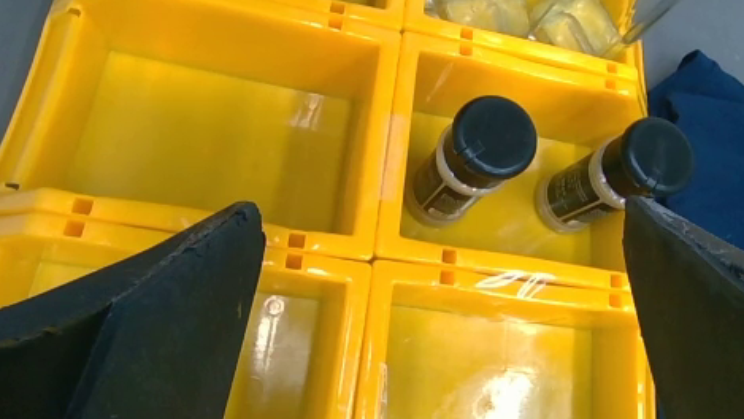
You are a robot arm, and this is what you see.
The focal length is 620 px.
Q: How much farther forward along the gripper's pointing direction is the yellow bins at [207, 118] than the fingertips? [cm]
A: Approx. 15.2 centimetres.
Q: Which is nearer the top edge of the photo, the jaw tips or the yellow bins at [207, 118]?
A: The yellow bins at [207, 118] is nearer the top of the photo than the jaw tips.
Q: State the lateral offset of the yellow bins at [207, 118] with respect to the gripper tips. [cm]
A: Close to 13.4 centimetres left.
